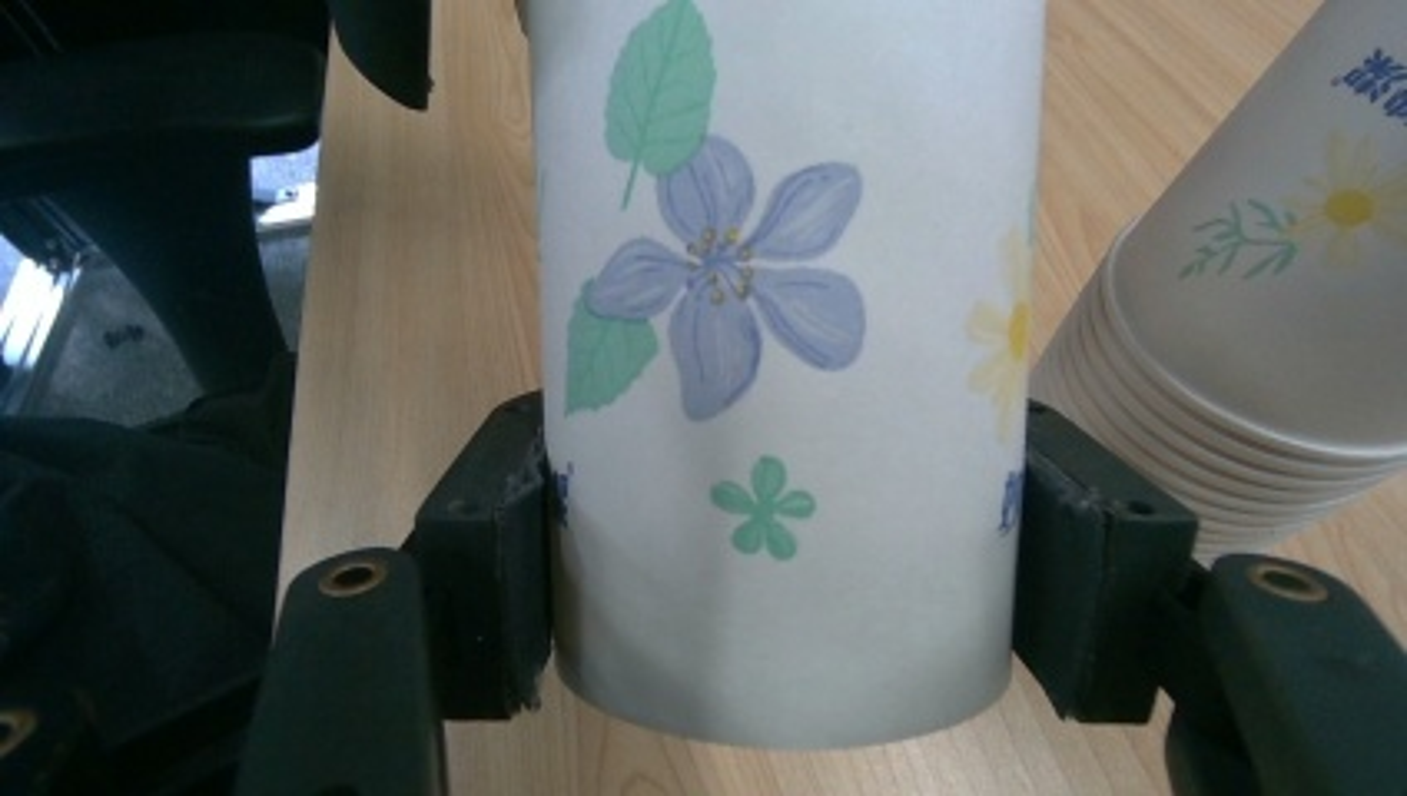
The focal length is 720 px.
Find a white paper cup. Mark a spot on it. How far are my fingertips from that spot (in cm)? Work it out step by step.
Where the fingertips would meet: at (758, 452), depth: about 11.2 cm
White paper cup: at (788, 140), depth: about 6.3 cm
Forward = object depth - fingertip depth = 6.3 - 11.2 = -4.9 cm
Right of the fingertips: about -0.1 cm
Down from the fingertips: about -3.1 cm
Distance = sqrt(forward^2 + right^2 + down^2) = sqrt((-4.9)^2 + (-0.1)^2 + (-3.1)^2) = 5.8 cm
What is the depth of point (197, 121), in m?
0.35
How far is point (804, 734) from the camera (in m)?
0.07
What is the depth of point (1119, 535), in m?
0.07
